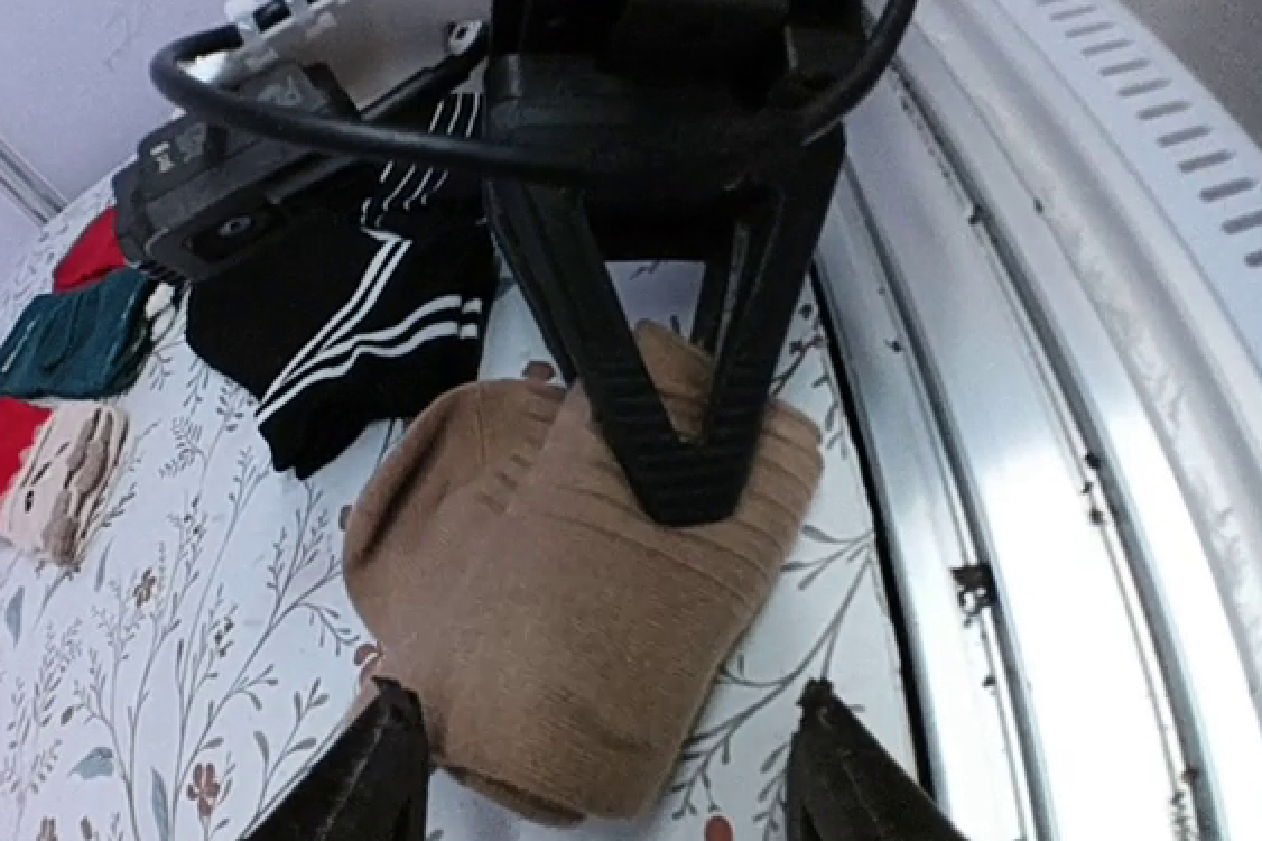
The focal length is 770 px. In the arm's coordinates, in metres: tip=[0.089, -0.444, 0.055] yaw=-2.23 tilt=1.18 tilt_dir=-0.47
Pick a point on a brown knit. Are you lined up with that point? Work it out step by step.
Brown knit: at (557, 629)
Where the gripper would land if it went straight down: (660, 752)
Error right in the image ≈ -0.010 m
Error up in the image ≈ 0.018 m
Image right, in the arm's axes = (cos(yaw), sin(yaw)) = (cos(-2.23), sin(-2.23)) = (-0.612, -0.790)
Image up, in the arm's axes = (-sin(yaw), cos(yaw)) = (0.790, -0.612)
Move = error right · image right + error up · image up = -0.010 · (-0.612, -0.790) + 0.018 · (0.790, -0.612) = (0.020, -0.003) m
Goal = tip + move = (0.089, -0.444) + (0.020, -0.003) = (0.109, -0.447) m
Distance to move = √(0.020² + (-0.003)²) = 0.02022 m
Lined up (within 0.02 m)? 0.02022 ≥ 0.02, so no
